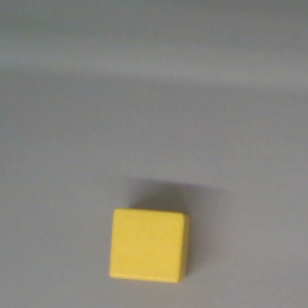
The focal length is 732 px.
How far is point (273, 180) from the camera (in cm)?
49.3
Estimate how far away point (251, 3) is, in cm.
48.5
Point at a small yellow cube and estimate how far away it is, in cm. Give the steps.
Pixel: (148, 246)
Edge pixels: (147, 281), (152, 209)
Size in pixels = √((152 - 147)² + (281 - 209)²) = 72 px
Physical size ≈ 4.5 cm
Distance = focal length · physical size / size in pixels = 732 · 4.5 / 72 = 45.8 cm
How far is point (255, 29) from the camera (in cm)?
48.9
